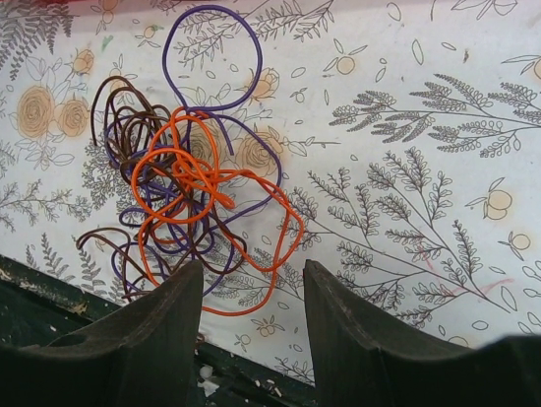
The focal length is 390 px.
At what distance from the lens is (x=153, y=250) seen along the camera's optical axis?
0.24 metres

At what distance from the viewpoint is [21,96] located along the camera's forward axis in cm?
29.2

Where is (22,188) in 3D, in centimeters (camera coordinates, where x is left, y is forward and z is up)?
(19.0, 28.6, 1.1)

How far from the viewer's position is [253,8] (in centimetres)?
22.6

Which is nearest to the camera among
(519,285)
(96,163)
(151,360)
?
(151,360)

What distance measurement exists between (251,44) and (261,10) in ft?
0.07

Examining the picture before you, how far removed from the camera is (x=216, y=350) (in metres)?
0.23

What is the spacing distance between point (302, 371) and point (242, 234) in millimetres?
81

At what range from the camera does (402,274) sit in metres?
0.19

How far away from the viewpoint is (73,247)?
0.27 meters

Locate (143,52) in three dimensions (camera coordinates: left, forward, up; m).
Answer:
(0.083, 0.252, 0.098)

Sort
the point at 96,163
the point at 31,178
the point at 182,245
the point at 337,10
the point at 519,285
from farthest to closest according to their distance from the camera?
the point at 31,178 > the point at 96,163 > the point at 182,245 > the point at 337,10 > the point at 519,285

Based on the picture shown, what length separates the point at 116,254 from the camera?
0.25 metres

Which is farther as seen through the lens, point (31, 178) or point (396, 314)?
point (31, 178)

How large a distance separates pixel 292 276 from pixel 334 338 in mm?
120

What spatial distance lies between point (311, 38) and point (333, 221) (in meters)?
0.10

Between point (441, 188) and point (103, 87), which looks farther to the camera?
point (103, 87)

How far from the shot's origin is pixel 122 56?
0.26 m

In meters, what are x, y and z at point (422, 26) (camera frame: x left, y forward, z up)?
(-0.074, 0.193, 0.086)

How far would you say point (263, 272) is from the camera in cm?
21.4

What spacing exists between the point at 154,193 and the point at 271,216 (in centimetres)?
7.3

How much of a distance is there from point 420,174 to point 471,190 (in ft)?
0.08
